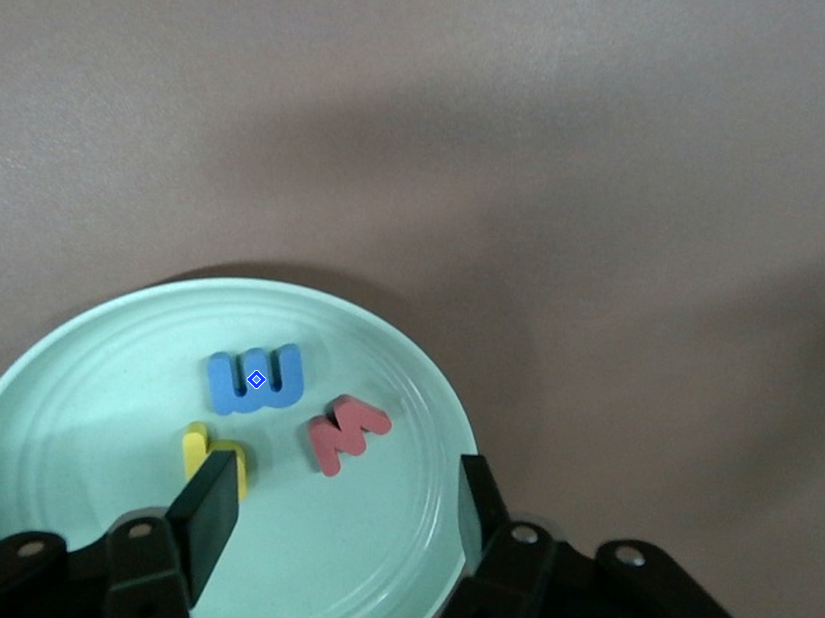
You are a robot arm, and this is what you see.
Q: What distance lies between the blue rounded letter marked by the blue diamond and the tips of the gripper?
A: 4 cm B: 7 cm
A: B: 7 cm
